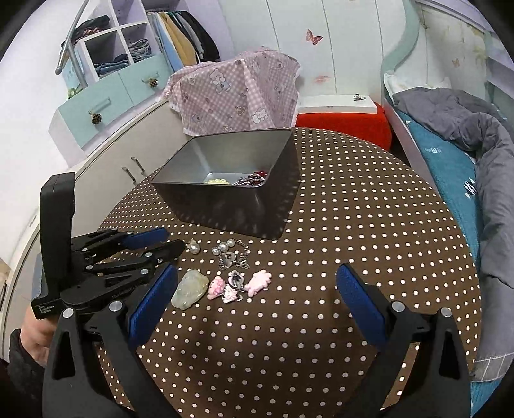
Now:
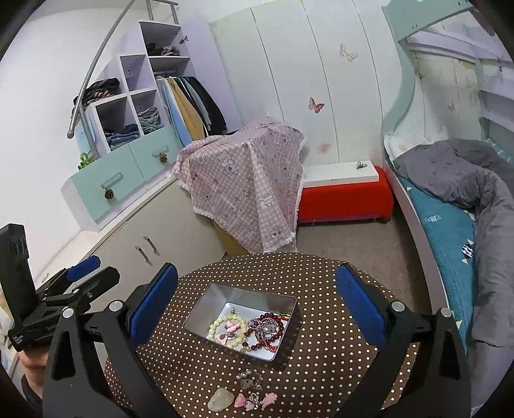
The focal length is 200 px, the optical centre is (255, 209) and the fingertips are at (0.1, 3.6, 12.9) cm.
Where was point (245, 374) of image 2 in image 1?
[226, 245]
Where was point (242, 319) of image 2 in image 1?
[226, 182]
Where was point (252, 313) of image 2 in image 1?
[238, 177]
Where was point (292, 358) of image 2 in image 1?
[290, 221]
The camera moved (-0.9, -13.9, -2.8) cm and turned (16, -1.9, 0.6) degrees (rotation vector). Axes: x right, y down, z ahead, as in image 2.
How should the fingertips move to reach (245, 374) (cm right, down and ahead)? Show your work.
Match in image 1: (226, 245)
Lens distortion: too large to triangulate
Depth by eye ≈ 20.5 cm
Right of the camera ≈ -1.4 cm
Down from the camera ≈ 22.7 cm
Offset = (right, down, depth) − fingertips = (-1.4, 22.7, 20.5) − (0.1, 3.6, 12.9) = (-1.5, 19.1, 7.6) cm
Between the fingers? no
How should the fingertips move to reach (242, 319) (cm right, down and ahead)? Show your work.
Match in image 1: (226, 182)
Lens distortion: too large to triangulate
Depth by eye ≈ 28.8 cm
Right of the camera ≈ -2.2 cm
Down from the camera ≈ 17.7 cm
Offset = (right, down, depth) − fingertips = (-2.2, 17.7, 28.8) − (0.1, 3.6, 12.9) = (-2.3, 14.1, 15.9) cm
Between the fingers? no
